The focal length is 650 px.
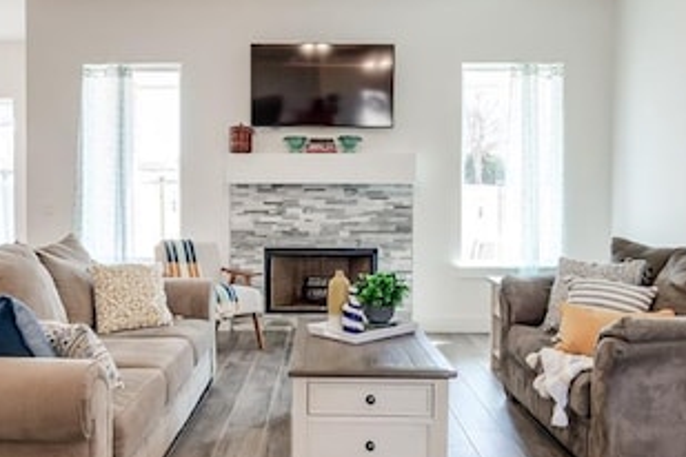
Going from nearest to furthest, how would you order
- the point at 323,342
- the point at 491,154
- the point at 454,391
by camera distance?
1. the point at 323,342
2. the point at 454,391
3. the point at 491,154

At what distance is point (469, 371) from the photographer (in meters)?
4.44

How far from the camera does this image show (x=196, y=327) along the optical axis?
11.8 ft

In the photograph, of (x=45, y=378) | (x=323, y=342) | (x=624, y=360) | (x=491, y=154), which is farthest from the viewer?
(x=491, y=154)

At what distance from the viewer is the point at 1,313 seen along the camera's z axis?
1.99m

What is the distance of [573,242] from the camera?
19.1ft

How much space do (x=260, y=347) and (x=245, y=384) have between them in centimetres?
98

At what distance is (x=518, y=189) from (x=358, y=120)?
155 centimetres

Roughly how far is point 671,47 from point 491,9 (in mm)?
1519

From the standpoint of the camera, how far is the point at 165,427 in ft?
8.86

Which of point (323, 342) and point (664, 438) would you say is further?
point (323, 342)

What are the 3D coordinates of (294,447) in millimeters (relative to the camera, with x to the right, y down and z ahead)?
(-196, 854, 2551)

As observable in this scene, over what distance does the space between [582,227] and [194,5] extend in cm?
393

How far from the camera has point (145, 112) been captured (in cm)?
584

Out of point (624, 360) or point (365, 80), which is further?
point (365, 80)

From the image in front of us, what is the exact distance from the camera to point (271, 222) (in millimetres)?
5699

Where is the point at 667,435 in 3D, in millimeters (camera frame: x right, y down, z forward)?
(1228, 789, 2537)

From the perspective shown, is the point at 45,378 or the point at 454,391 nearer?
the point at 45,378

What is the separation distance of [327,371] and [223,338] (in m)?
3.01

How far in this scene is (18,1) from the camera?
589 cm

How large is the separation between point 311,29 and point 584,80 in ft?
7.97

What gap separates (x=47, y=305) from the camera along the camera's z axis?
2.99 m

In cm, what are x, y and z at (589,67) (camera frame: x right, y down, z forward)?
(214, -141, 574)
